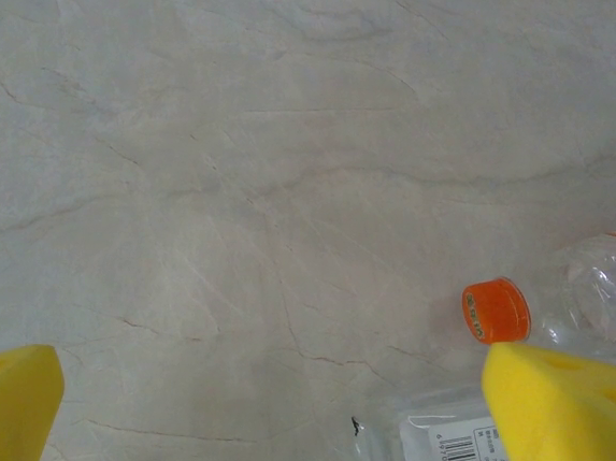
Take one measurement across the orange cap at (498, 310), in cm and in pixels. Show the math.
Physical span ≈ 3.3 cm
Edge pixels: (464, 316), (527, 306)
Span in the image = √((527 − 464)² + (316 − 306)²) = 64 px
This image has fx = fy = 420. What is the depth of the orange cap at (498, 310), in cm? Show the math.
Distance = focal length × physical span / span in the image = 420 × 3.3 / 64 = 21.7 cm
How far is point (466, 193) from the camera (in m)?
0.264
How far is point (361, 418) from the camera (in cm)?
21.9
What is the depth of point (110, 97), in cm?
29.3
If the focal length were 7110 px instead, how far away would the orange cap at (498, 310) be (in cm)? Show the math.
Distance = focal length × physical span / span in the image = 7110 × 3.3 / 64 = 366.6 cm
